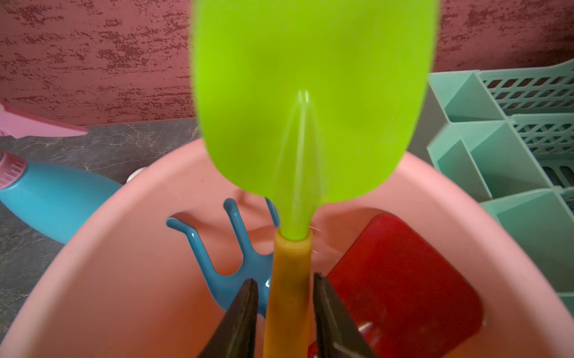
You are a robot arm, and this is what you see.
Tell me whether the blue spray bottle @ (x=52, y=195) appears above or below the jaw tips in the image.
above
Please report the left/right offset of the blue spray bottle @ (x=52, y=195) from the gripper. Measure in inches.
8.7 in to the left
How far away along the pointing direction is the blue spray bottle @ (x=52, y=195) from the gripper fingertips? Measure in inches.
around 3.8 in
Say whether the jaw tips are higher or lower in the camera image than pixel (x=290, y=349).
higher
